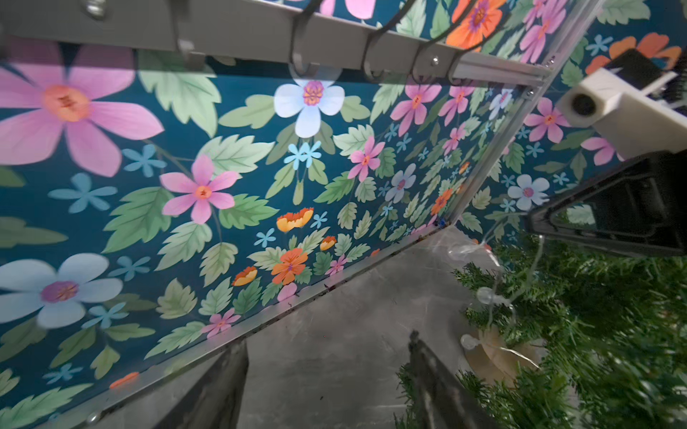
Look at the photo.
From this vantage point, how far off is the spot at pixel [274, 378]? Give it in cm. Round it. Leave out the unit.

36

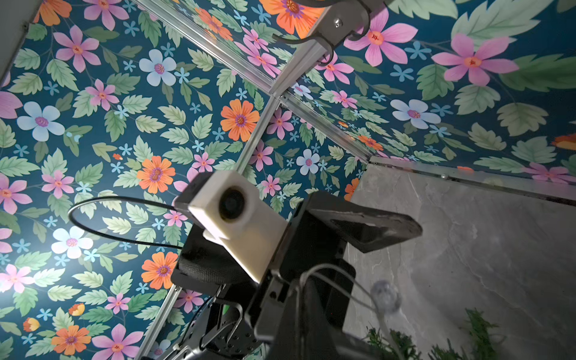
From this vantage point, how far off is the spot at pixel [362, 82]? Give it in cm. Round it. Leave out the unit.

35

